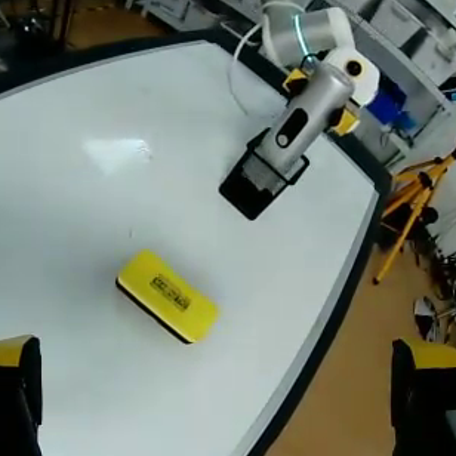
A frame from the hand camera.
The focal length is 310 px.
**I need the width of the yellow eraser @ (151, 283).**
4.9 cm

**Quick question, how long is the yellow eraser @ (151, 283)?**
10.8 cm

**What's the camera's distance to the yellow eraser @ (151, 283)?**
31.2 cm

